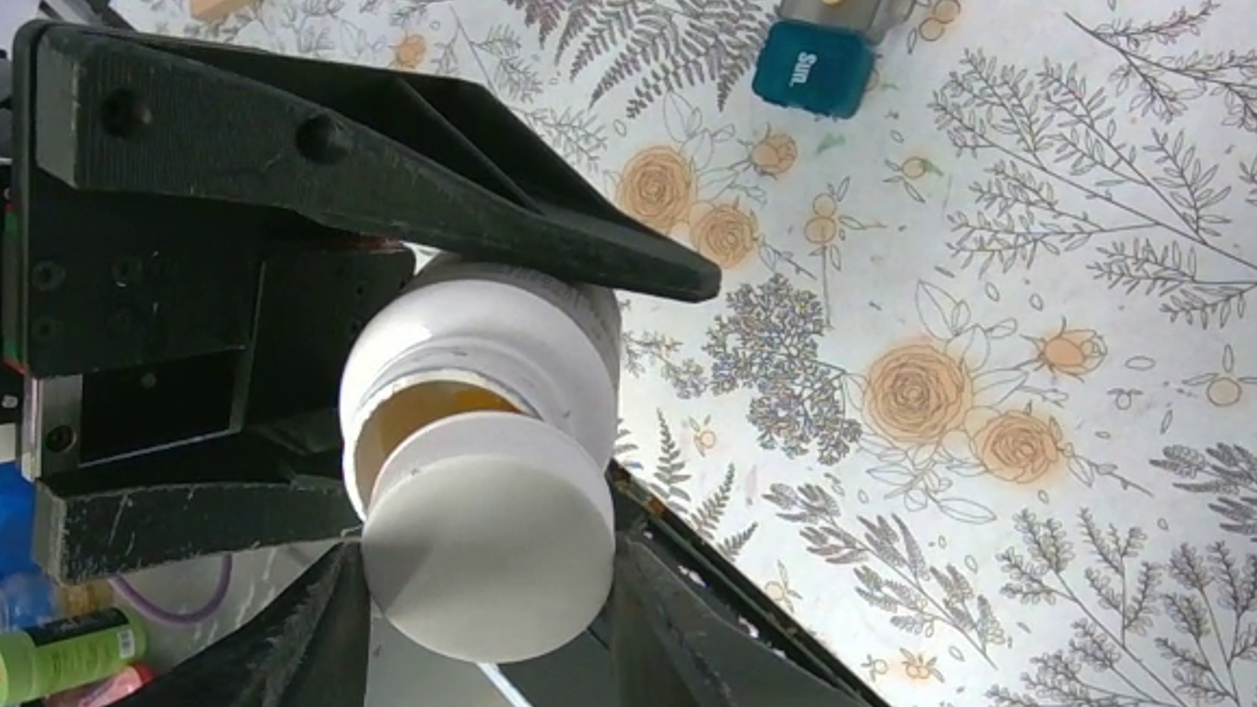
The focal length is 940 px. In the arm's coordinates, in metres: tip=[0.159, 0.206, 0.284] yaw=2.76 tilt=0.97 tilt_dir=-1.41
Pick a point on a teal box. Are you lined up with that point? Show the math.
Teal box: pixel (813, 61)
Going straight down, the gripper lands at: (489, 550)
Gap right in the image: about -0.038 m (as if seen from straight overhead; perspective puts the point's pixel right of the landing spot)
Gap up in the image: about 0.143 m
Image right, in the arm's axes = (cos(yaw), sin(yaw)) = (cos(2.76), sin(2.76)) = (-0.928, 0.372)
Image up, in the arm's axes = (-sin(yaw), cos(yaw)) = (-0.372, -0.928)
Move = gap right * image right + gap up * image up = -0.038 * (-0.928, 0.372) + 0.143 * (-0.372, -0.928) = (-0.018, -0.147) m
New position = tip + move = (0.159, 0.206) + (-0.018, -0.147) = (0.141, 0.059) m
Length of the move = sqrt((-0.018)^2 + (-0.147)^2) = 0.148 m
Lined up (within 0.02 m)? 0.148 >= 0.02, so no
